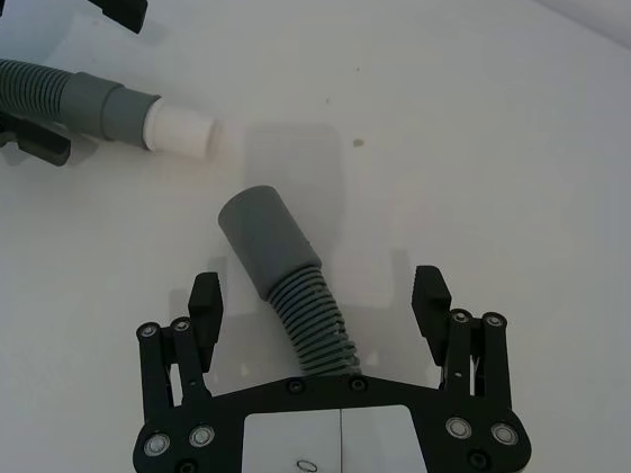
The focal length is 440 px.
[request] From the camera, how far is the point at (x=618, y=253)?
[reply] 21.2 centimetres.
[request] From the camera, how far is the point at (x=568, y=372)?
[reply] 18.6 centimetres.
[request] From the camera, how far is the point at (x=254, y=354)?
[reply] 18.6 centimetres.
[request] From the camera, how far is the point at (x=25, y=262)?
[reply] 19.4 centimetres.
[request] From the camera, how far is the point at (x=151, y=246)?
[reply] 20.1 centimetres.
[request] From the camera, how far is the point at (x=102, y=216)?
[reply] 20.4 centimetres.
